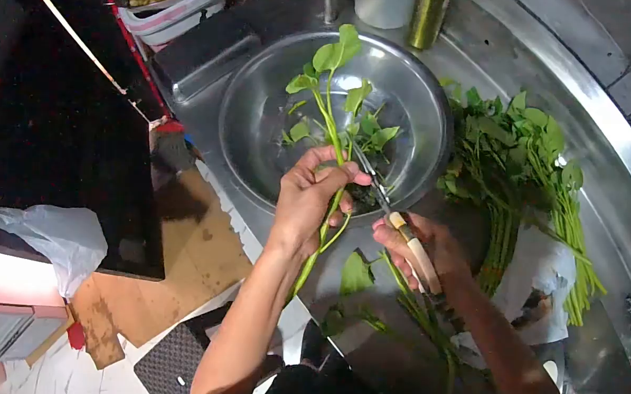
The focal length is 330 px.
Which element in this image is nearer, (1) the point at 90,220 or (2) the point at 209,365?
(2) the point at 209,365

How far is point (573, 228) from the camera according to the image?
47.6 centimetres

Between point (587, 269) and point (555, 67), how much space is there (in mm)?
423

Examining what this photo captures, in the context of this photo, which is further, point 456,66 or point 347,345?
point 456,66

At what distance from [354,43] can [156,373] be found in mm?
959

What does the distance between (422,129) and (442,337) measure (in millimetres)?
366

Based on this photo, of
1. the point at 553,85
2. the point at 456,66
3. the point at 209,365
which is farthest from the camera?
the point at 456,66

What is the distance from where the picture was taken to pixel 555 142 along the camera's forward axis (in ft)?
1.867

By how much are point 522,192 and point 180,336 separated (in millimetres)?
939

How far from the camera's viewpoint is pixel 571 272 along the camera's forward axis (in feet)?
1.429

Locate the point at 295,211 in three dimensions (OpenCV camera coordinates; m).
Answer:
(-0.019, 0.014, 0.319)

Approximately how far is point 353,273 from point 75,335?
1.548 metres

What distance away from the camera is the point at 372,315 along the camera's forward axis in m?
0.505

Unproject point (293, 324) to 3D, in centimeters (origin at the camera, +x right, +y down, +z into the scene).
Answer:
(-9.2, 50.8, 123.1)

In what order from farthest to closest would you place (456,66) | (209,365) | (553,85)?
(456,66)
(553,85)
(209,365)

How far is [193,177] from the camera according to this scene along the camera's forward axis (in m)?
1.416

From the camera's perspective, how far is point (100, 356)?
1163 millimetres

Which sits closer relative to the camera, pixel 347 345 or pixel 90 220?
pixel 347 345

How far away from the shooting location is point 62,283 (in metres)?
0.537

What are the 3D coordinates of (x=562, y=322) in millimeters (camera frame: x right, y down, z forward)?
(484, 230, 461)

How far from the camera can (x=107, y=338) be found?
119.9 cm

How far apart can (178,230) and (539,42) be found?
1438 millimetres

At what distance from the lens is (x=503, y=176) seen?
51.4cm
